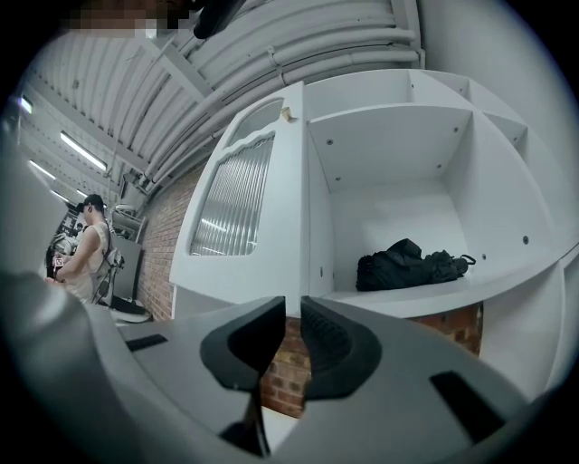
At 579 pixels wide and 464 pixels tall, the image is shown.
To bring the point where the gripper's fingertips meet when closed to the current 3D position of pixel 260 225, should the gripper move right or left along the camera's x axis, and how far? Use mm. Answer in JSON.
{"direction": "left", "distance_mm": 32}

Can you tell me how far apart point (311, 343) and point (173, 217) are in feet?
5.306

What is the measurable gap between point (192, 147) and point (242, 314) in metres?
1.825

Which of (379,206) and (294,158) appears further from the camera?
(379,206)

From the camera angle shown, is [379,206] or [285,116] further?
[379,206]

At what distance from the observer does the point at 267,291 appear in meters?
0.134

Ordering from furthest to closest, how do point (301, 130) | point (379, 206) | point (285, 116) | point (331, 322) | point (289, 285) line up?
1. point (379, 206)
2. point (285, 116)
3. point (301, 130)
4. point (289, 285)
5. point (331, 322)

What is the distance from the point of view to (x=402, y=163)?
0.290m

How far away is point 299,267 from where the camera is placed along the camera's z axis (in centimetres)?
12.3

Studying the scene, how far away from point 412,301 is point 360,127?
0.310m

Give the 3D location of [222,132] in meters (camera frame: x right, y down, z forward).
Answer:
(-0.673, -0.925, 1.063)

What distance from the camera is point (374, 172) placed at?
1.102 feet

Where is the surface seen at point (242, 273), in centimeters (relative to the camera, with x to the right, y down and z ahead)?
(-5.8, 5.0, 14.7)

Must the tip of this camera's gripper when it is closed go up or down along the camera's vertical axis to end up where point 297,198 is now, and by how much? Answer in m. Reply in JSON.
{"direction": "up", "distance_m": 0.089}

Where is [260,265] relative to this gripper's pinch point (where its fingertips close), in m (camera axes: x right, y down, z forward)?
(-0.027, -0.015, 0.033)

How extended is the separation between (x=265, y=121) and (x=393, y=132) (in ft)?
1.583

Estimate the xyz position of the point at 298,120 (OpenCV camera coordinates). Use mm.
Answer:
(12, -208, 219)

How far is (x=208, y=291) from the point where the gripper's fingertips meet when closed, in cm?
12.4

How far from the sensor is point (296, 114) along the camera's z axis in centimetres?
23.3

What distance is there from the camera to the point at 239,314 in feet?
0.236

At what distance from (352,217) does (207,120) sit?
59.48 inches

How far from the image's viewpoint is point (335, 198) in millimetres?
418

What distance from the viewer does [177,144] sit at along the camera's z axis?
3.936 ft

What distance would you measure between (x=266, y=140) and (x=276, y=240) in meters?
0.230

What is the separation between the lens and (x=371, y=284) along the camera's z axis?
24.4 cm

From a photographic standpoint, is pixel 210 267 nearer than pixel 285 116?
Yes

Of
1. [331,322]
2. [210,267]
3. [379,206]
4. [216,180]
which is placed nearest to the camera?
[331,322]
